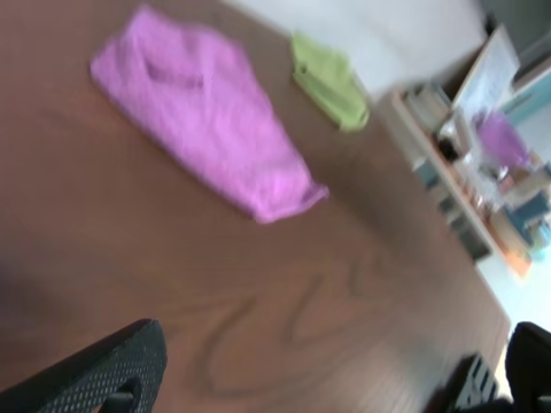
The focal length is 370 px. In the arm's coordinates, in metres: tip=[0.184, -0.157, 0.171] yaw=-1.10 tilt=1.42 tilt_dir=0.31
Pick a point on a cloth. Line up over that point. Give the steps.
Cloth: at (172, 72)
Going straight down, the gripper lands: below the picture
Offset right in the picture ≈ -0.083 m
Offset up in the picture ≈ 0.354 m
Picture right, in the arm's axes = (cos(yaw), sin(yaw)) = (cos(-1.10), sin(-1.10)) = (0.454, -0.891)
Picture up, in the arm's axes = (-sin(yaw), cos(yaw)) = (0.891, 0.454)
Move = offset right · picture right + offset up · picture up = -0.083 · (0.454, -0.891) + 0.354 · (0.891, 0.454) = (0.278, 0.235) m
Target = tip + move = (0.184, -0.157) + (0.278, 0.235) = (0.462, 0.078) m
Distance to move = √(0.278² + 0.235²) = 0.364 m
Lined up before the move (within 0.02 m)? 0.364 ≥ 0.02, so no
